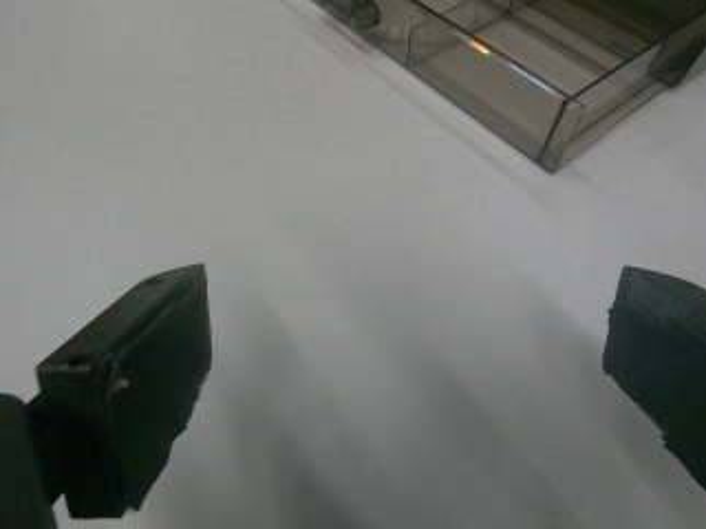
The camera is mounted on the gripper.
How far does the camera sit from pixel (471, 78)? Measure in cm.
Depth: 18 cm.
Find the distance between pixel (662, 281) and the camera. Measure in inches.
3 in or so.
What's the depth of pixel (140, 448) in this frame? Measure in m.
Its depth is about 0.07 m.
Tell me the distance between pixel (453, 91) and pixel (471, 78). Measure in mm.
About 12 mm.
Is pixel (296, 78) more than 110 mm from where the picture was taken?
Yes
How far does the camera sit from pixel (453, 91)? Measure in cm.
Somewhere near 19 cm.
